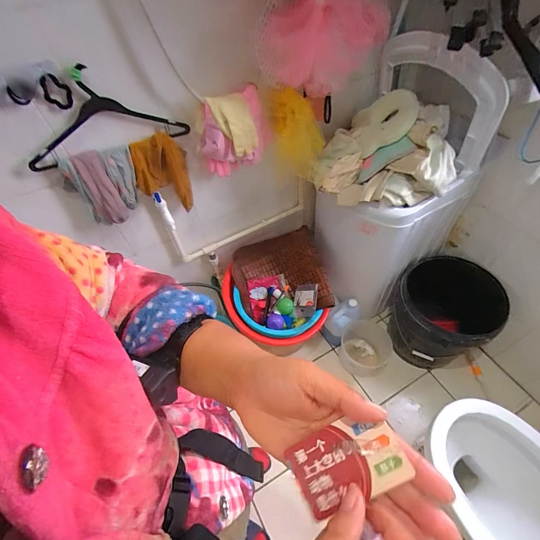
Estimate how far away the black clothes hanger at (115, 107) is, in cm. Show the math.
Endpoints: (71, 68), (187, 134)
Actual size: about 32.8 cm
Size in pixels = sqrt((187 - 71)^2 + (134 - 68)^2) = 133 px
Focal length: about 300 px
Depth = focal length * actual size / size in pixels = 300 * 32.8 / 133 = 74.0 cm
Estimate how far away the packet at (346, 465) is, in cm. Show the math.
Endpoints: (299, 487), (398, 437)
Actual size: about 8.0 cm
Size in pixels = sqrt((398 - 299)^2 + (487 - 437)^2) = 111 px
Depth = focal length * actual size / size in pixels = 300 * 8.0 / 111 = 21.6 cm
